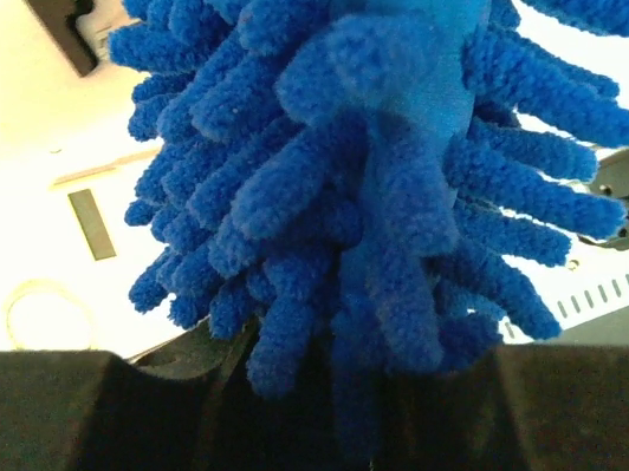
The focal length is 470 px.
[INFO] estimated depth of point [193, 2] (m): 0.08
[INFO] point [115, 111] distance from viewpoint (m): 0.36
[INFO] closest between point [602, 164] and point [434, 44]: point [434, 44]
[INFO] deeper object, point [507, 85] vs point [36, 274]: point [36, 274]
